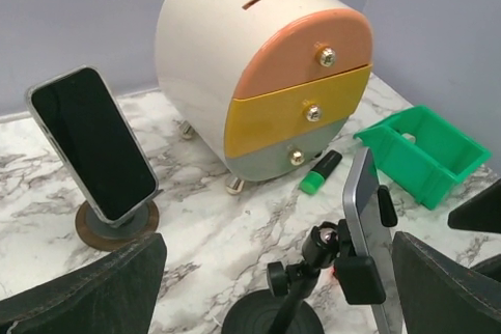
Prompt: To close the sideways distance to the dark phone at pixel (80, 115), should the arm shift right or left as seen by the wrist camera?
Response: left

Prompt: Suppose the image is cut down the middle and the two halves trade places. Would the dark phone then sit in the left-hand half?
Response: no

